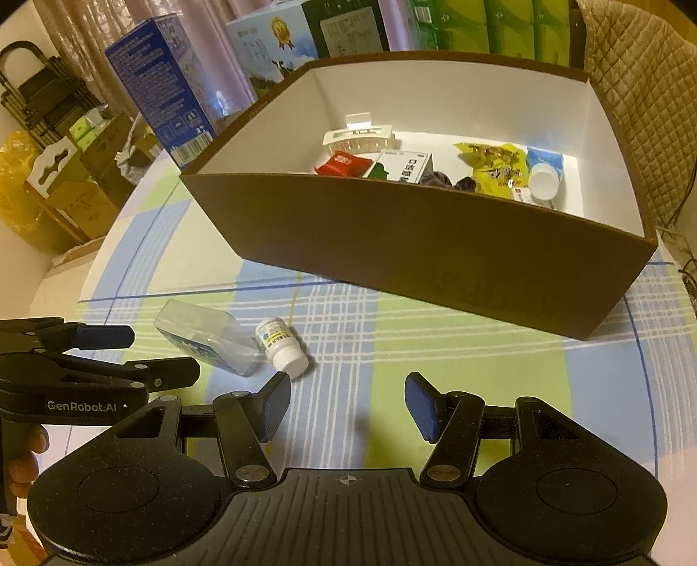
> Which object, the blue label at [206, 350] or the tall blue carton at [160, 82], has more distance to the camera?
the tall blue carton
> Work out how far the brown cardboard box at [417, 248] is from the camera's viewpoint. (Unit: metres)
0.202 metres
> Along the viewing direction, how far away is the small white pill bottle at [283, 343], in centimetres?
24.2 centimetres
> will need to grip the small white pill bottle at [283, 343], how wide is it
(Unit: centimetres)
2.8 centimetres
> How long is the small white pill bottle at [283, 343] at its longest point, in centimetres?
5.2 centimetres
